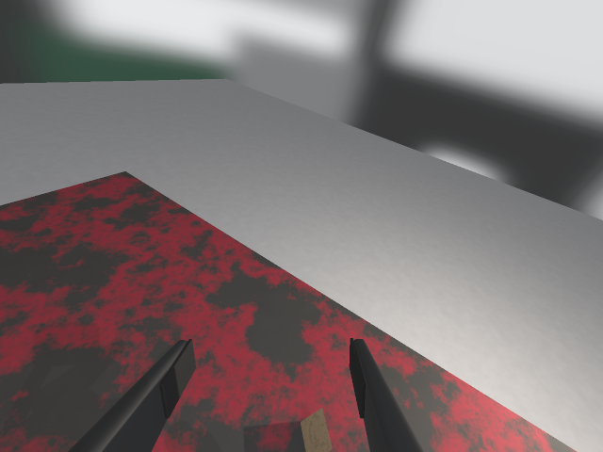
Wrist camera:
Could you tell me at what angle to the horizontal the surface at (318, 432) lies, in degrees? 66
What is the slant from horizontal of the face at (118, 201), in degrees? 0
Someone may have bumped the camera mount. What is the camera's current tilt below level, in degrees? 36
